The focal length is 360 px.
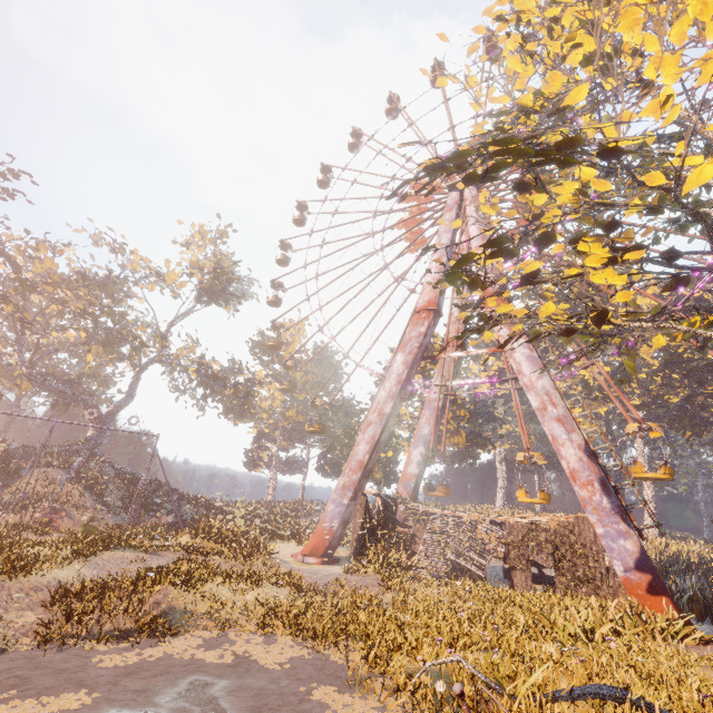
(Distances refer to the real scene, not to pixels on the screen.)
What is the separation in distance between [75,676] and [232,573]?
20.9 feet

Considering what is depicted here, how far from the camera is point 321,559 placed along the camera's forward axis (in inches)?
749

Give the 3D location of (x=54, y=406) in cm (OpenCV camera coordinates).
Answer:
(-3293, 540, 3881)

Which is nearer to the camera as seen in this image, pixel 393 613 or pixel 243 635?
pixel 243 635

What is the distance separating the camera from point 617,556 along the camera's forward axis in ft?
43.8

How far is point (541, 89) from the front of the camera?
10383 millimetres

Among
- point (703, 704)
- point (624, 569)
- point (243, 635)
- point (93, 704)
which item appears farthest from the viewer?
point (624, 569)

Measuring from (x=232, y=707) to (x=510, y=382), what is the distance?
63.9 ft

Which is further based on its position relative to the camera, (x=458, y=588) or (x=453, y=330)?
(x=453, y=330)

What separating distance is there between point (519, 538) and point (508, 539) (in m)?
0.55

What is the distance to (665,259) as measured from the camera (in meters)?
6.95

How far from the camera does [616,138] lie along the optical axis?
5770 mm

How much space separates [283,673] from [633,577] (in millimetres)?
12697

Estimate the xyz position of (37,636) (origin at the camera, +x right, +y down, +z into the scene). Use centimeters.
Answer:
(-707, 621, 790)

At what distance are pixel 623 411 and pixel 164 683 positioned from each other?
22.6 meters

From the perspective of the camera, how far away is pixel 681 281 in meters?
7.25

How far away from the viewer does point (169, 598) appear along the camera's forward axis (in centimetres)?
985

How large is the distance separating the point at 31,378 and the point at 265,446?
33.6 meters

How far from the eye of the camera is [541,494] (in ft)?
61.4

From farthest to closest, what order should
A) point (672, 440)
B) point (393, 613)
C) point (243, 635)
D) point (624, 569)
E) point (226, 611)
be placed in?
point (672, 440)
point (624, 569)
point (393, 613)
point (226, 611)
point (243, 635)

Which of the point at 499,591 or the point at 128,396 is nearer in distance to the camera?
the point at 499,591

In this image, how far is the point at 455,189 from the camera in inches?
1107

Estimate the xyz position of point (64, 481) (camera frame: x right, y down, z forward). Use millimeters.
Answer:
(-22200, 9514, 27062)
